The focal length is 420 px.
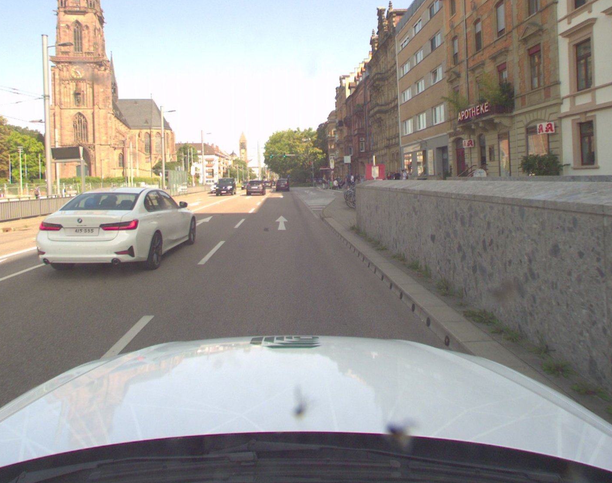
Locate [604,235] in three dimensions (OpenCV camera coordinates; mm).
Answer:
(1886, -54, 2828)

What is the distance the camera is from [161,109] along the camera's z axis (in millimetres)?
38157

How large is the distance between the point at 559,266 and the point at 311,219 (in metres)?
13.4

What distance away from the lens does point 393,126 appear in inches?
1889

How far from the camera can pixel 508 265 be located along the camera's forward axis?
404 cm

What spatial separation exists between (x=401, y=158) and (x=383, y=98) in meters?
9.78

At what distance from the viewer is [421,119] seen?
132ft

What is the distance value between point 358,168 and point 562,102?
5349 cm

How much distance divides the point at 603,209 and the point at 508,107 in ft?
78.6

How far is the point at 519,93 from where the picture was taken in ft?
74.5

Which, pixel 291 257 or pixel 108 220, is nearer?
pixel 108 220

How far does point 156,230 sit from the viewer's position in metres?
7.24

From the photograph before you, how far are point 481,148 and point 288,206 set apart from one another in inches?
552

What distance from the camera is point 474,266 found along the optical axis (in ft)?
15.6

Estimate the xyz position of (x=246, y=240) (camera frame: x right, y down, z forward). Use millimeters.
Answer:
(-1553, -46, 10817)

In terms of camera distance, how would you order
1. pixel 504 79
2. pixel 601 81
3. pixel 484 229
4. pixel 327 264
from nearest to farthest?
pixel 484 229 < pixel 327 264 < pixel 601 81 < pixel 504 79

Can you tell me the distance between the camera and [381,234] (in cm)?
902

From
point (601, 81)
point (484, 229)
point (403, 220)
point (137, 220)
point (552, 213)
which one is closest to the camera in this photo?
point (552, 213)

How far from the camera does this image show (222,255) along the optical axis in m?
8.84

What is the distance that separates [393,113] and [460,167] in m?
18.3

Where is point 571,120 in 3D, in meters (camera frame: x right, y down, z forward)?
(12.02, -5.49, 19.33)

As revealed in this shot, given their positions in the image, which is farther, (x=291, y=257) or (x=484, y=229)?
(x=291, y=257)
